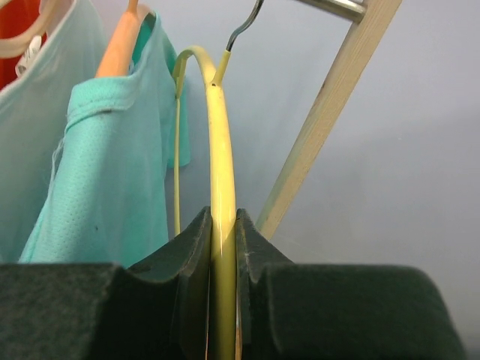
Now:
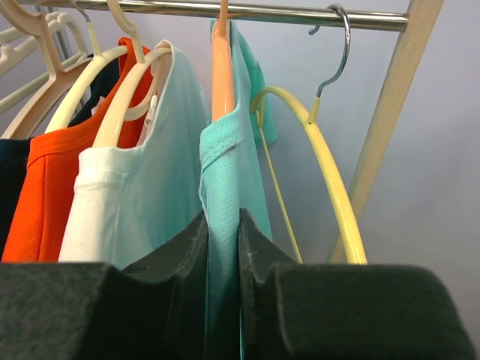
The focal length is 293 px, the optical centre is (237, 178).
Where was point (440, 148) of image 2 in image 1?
[348, 163]
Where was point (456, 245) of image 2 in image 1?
[348, 255]
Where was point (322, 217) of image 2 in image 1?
hidden
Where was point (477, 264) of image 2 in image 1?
hidden
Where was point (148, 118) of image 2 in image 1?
[22, 64]
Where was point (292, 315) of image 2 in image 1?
on the gripper
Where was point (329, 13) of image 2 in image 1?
out of view
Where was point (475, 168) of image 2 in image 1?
[373, 184]
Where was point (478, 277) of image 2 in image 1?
hidden
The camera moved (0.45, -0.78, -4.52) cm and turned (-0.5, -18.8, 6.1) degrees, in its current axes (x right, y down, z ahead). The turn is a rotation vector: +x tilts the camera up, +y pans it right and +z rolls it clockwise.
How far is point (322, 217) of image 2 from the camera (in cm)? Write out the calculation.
Match in image 1: hidden, so can't triangulate
Depth ≈ 52.7 cm
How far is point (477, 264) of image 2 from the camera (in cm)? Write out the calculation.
Match in image 1: hidden, so can't triangulate
Depth ≈ 42.2 cm
